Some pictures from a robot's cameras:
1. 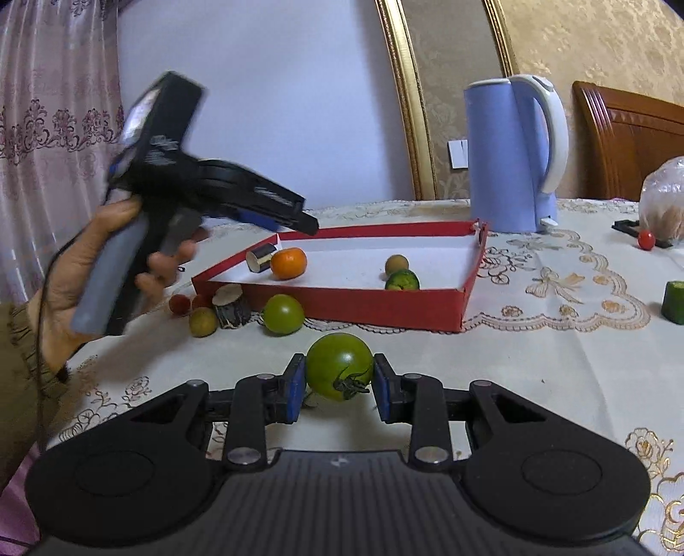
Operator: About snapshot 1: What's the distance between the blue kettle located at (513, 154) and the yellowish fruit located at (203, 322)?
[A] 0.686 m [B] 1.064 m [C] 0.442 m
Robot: [C]
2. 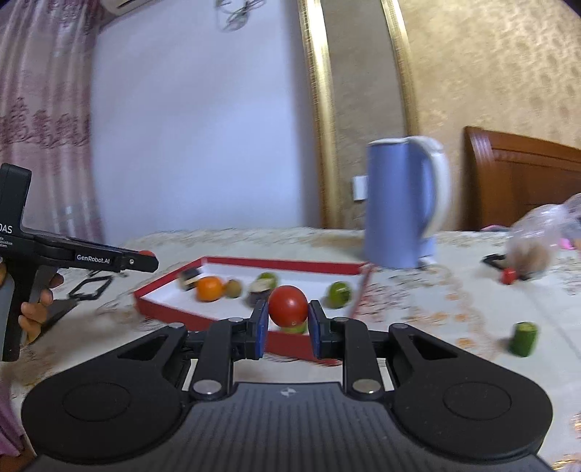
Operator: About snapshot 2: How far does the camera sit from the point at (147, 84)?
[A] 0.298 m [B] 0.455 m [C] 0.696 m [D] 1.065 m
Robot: [D]
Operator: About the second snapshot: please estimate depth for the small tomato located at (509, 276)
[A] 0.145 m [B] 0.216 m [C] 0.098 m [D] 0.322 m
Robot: [D]
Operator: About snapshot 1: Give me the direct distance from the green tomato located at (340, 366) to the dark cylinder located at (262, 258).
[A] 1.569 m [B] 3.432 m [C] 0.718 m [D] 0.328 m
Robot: [D]
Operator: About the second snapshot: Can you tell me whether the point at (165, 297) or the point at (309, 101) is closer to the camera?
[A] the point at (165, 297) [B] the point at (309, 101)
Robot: [A]
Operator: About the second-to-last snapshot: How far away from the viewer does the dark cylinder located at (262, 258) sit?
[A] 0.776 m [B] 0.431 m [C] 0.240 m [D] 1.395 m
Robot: [B]
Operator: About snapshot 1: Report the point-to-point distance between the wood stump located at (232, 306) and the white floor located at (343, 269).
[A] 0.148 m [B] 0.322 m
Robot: [A]
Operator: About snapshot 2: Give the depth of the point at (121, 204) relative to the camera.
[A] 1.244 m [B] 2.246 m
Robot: [A]
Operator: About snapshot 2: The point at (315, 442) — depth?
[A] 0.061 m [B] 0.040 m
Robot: [B]
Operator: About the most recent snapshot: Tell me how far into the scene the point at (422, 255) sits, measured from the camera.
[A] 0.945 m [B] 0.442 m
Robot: [B]
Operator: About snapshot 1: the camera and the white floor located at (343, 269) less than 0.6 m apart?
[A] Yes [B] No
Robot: [A]
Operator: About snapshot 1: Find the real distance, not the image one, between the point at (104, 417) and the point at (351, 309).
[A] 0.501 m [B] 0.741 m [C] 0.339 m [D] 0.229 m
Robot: [D]
